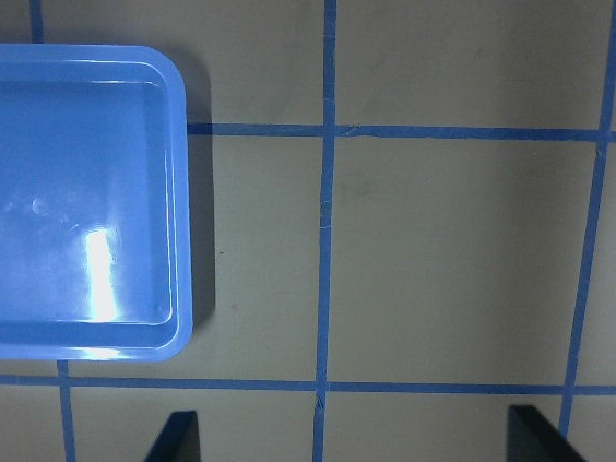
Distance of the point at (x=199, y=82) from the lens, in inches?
17.0in

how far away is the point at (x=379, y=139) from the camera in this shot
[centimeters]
43.8cm

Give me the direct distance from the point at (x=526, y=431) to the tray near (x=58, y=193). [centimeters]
43.1cm

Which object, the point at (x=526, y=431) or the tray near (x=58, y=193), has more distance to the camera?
the tray near (x=58, y=193)

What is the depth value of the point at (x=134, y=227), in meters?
0.455m

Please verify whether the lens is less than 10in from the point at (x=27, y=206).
no

